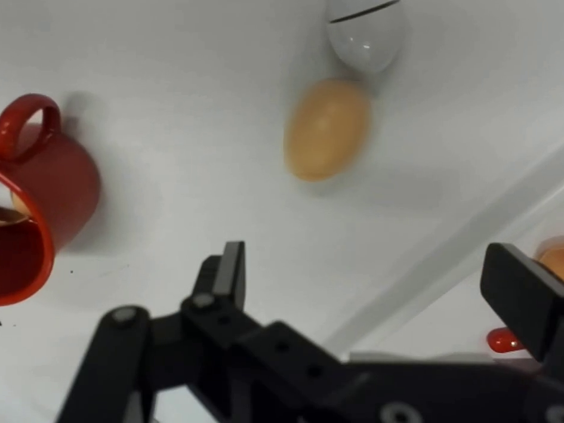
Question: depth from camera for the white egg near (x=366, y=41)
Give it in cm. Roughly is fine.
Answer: 23 centimeters

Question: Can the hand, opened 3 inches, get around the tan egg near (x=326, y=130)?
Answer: yes

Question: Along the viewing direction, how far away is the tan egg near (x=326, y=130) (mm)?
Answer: 245 millimeters

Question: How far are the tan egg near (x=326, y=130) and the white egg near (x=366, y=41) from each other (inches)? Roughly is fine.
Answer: 2 inches

